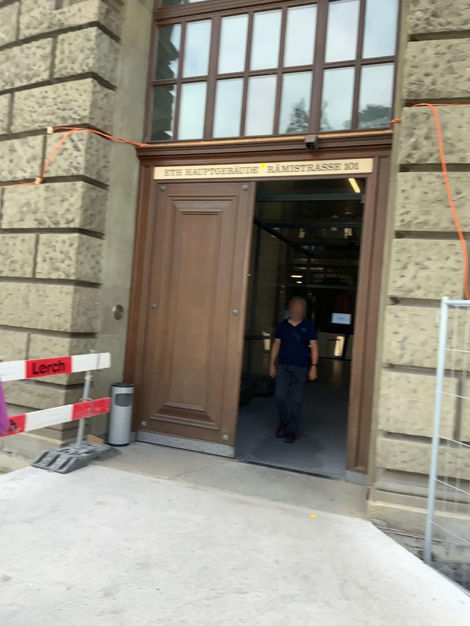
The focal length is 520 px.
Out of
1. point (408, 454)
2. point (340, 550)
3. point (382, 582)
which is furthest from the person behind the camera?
point (408, 454)

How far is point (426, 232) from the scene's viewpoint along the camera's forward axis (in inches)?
155

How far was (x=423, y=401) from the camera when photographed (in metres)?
3.86

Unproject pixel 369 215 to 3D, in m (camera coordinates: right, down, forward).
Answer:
(1.28, -0.92, 5.00)

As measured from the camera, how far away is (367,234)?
497 cm

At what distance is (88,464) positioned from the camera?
15.2 ft

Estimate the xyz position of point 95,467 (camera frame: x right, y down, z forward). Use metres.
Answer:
(-1.24, 1.37, 4.60)

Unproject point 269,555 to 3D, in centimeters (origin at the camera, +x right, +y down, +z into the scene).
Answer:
(21, 153, 328)

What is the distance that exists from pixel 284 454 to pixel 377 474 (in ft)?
3.89

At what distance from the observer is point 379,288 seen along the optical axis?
14.2ft

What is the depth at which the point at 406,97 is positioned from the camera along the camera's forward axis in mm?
4012

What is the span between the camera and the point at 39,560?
3.02 m

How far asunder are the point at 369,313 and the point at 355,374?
59cm

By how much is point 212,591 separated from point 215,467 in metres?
1.90

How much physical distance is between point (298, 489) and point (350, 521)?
0.67 meters

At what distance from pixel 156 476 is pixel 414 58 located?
394 cm

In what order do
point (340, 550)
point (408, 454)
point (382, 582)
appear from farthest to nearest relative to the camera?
point (408, 454)
point (340, 550)
point (382, 582)

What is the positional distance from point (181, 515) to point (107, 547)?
66 centimetres

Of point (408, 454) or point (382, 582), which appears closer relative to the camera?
point (382, 582)

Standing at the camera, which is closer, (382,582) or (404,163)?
(382,582)

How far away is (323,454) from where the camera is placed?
5.00 meters

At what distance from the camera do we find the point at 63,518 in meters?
3.57
